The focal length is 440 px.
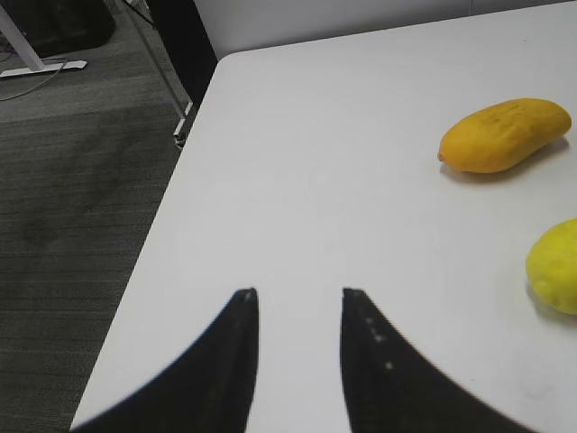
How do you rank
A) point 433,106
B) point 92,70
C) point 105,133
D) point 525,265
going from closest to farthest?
point 525,265 < point 433,106 < point 105,133 < point 92,70

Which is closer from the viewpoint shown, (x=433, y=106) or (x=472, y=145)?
(x=472, y=145)

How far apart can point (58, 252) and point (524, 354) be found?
1.515 metres

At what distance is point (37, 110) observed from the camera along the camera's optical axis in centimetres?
210.5

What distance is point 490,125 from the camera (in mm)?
373

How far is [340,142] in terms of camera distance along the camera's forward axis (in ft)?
1.536

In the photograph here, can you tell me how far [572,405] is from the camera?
11.11 inches

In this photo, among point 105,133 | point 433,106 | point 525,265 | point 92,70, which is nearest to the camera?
point 525,265

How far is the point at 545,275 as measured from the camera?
11.57 inches

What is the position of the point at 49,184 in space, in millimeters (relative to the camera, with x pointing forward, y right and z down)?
(1730, -926, -67)

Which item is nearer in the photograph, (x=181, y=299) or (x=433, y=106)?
(x=181, y=299)

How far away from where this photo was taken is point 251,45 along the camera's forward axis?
24.93 inches

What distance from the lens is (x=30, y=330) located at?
1330 mm

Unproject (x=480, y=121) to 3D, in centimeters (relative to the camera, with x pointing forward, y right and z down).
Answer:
(38.0, 16.3, -6.8)

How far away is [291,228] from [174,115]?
5.176 feet

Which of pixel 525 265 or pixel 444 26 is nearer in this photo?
pixel 525 265

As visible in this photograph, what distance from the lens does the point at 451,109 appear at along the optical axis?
0.465 metres

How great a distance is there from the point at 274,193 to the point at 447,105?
205 millimetres

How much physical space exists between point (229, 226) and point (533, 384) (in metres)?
0.271

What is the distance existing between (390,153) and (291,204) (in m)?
0.113

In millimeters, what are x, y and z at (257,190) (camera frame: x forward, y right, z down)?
(448, -32, -11)

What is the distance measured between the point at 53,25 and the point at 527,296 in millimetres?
2194

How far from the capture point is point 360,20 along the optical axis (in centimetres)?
59.5
